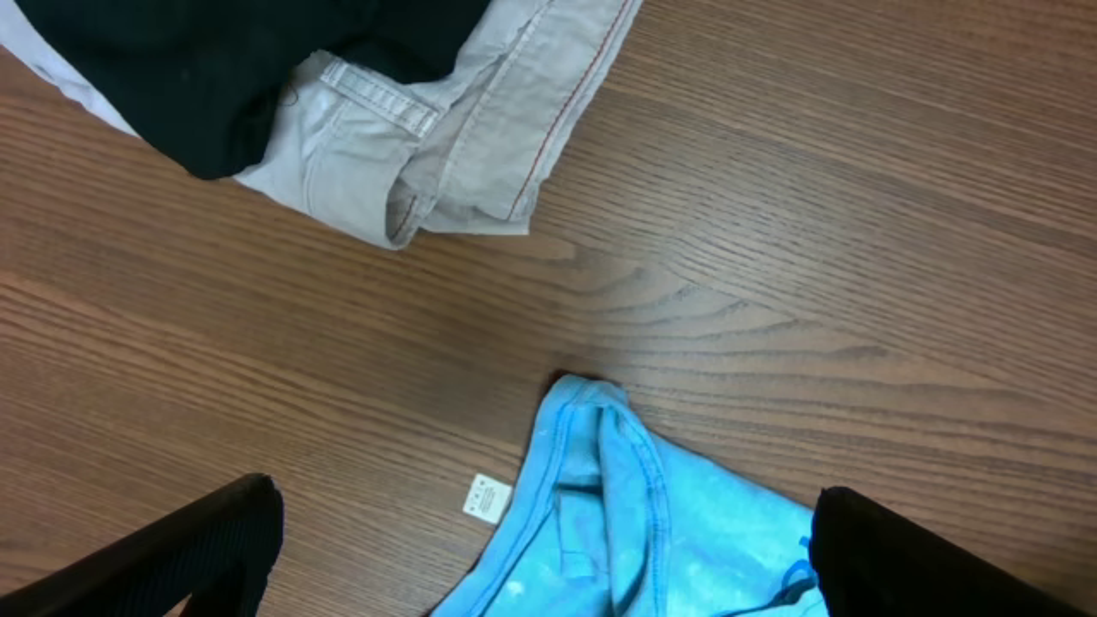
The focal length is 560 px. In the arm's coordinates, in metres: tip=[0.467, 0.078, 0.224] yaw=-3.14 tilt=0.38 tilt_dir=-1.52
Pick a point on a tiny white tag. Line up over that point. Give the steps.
Tiny white tag: at (489, 494)
Spot straight below the gripper: (555, 337)
Error right in the image ≈ -0.038 m
Error up in the image ≈ -0.096 m
Image right, in the arm's axes = (cos(yaw), sin(yaw)) = (cos(-3.14), sin(-3.14)) = (-1.000, -0.002)
Image up, in the arm's axes = (-sin(yaw), cos(yaw)) = (0.002, -1.000)
Move = error right × image right + error up × image up = -0.038 × (-1.000, -0.002) + (-0.096) × (0.002, -1.000) = (0.038, 0.096) m
Goal = tip + move = (0.467, 0.078) + (0.038, 0.096) = (0.505, 0.174) m
Length of the move = √(0.038² + 0.096²) = 0.103 m
Lined up to begin with (within 0.02 m)? 0.103 ≥ 0.02, so no
